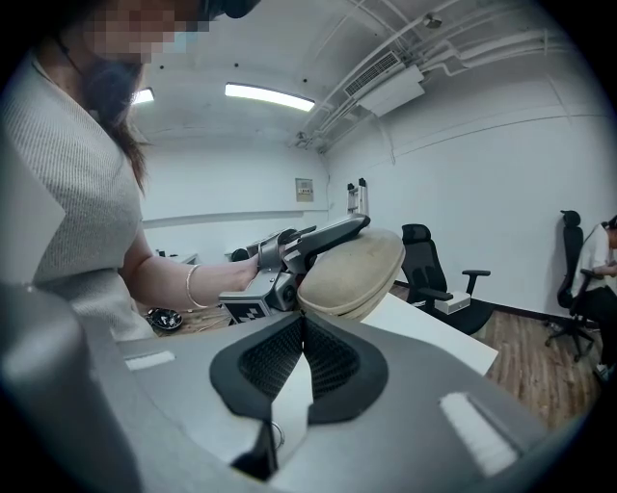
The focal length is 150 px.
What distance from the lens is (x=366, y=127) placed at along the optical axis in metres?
2.11

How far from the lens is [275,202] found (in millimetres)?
2797

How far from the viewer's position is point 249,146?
2479mm

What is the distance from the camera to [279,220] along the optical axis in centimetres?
286.7

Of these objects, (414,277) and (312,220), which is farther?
(312,220)

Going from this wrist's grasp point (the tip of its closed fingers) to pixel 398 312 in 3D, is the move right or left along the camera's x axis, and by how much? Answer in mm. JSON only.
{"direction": "right", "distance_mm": 305}

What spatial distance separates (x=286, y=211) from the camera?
115.15 inches

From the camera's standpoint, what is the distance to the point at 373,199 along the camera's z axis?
2290 mm

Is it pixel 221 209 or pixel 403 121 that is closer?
pixel 403 121

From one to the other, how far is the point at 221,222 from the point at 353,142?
2907 mm

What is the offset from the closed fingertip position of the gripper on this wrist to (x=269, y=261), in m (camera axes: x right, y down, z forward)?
(-0.034, -0.032, 0.046)

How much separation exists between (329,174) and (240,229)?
229.9cm

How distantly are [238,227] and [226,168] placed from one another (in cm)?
115.1

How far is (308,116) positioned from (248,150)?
130.4cm

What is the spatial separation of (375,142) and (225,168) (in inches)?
106.20

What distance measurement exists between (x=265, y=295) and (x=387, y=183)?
250.0cm

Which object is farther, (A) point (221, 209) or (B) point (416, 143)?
(A) point (221, 209)

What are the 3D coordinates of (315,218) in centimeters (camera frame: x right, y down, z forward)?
(19.0, -52.6, 322.4)

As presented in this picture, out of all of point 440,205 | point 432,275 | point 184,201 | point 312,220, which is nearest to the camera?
point 432,275

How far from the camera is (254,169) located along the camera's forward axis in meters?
2.56

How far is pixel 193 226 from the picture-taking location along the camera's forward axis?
7.097ft

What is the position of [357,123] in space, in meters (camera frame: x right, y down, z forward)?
(0.914, -2.161, 2.161)

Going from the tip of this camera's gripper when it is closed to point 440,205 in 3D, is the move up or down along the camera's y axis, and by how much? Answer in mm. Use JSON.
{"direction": "up", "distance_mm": 500}

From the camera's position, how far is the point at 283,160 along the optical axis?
2817mm

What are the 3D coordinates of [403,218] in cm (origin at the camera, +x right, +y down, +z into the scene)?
(140.1, -34.2, 188.5)

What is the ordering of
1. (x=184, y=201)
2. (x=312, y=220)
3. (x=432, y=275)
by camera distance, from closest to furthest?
(x=432, y=275), (x=184, y=201), (x=312, y=220)

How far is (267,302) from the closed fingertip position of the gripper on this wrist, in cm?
3.1
